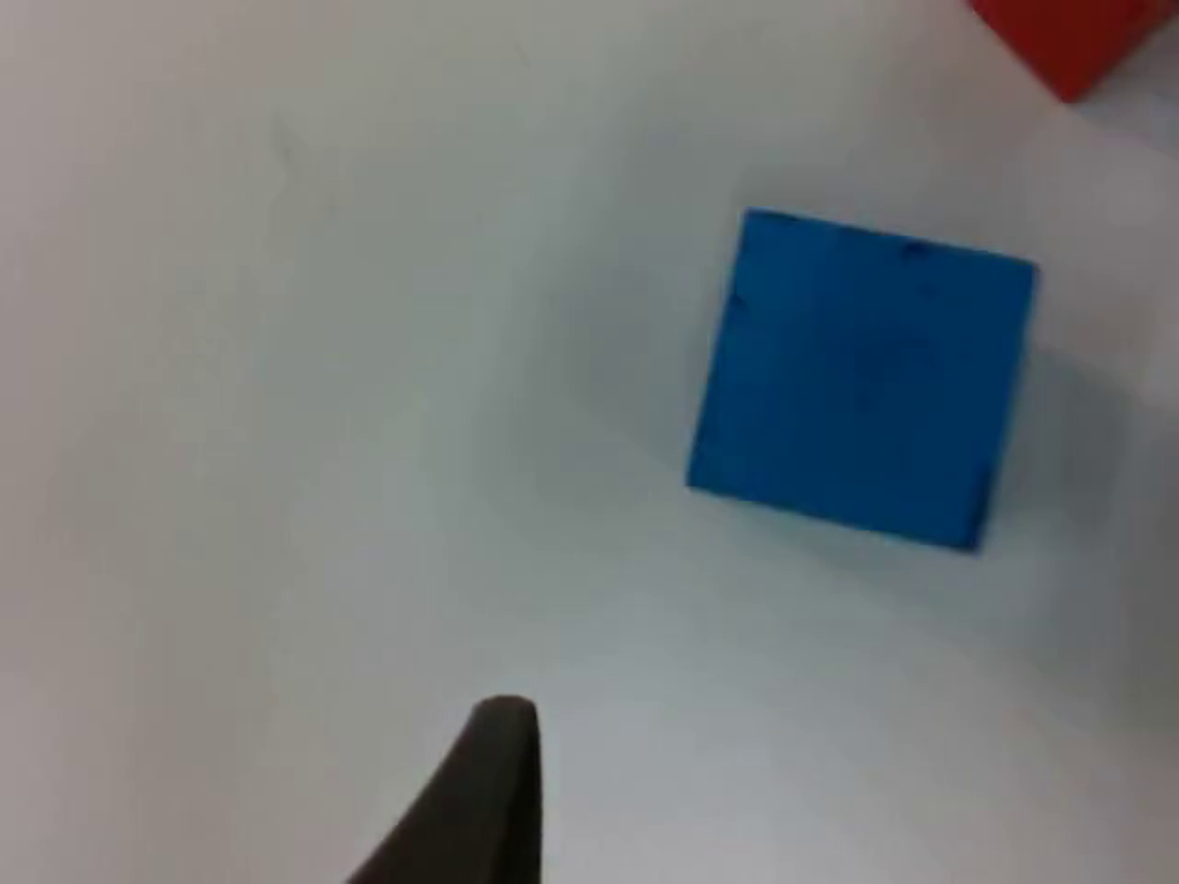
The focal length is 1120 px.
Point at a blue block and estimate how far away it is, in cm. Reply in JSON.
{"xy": [870, 348], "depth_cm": 18.7}
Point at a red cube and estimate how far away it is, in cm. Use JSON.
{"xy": [1071, 41], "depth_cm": 21.7}
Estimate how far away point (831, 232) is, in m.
0.189
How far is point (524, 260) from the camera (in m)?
0.244
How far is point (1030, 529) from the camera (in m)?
0.227
